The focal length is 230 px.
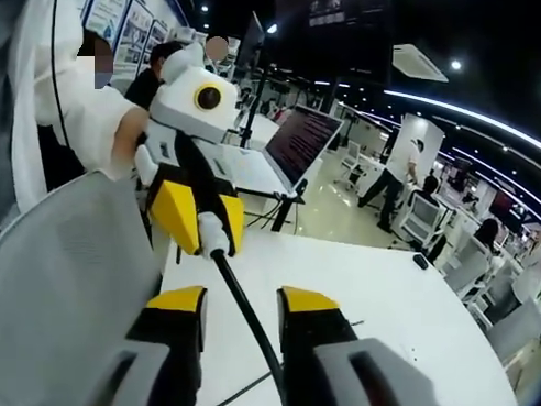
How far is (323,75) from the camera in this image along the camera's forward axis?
1.933 feet

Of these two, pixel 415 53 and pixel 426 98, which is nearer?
pixel 415 53

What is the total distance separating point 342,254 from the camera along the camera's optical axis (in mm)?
765

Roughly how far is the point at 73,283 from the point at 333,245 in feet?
2.501

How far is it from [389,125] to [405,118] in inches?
19.64

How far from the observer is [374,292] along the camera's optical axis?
2.073ft

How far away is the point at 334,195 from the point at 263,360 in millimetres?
3835

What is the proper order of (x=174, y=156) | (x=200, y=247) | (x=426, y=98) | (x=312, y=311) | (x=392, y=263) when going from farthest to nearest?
(x=426, y=98) → (x=392, y=263) → (x=174, y=156) → (x=200, y=247) → (x=312, y=311)

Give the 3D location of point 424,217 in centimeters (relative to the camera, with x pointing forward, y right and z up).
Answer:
(232.3, 184.6, -20.0)

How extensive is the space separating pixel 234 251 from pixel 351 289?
57.1 centimetres

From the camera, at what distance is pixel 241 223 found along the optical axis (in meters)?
0.169

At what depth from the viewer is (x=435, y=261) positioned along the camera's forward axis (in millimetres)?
2790

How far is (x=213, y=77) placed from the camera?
0.185 metres

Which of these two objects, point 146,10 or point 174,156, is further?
point 146,10

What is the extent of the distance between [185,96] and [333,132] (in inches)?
18.91

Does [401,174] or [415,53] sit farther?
[401,174]

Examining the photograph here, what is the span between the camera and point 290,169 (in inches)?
26.77

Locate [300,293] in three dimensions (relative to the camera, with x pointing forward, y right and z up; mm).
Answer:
(104, 15, -43)

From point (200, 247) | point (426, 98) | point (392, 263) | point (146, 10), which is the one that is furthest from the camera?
point (426, 98)

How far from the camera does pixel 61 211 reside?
18.4 cm

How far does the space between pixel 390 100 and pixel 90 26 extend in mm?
5952

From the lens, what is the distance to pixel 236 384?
0.283 m

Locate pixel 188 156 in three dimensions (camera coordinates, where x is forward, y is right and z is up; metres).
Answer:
(0.199, -0.074, 0.042)
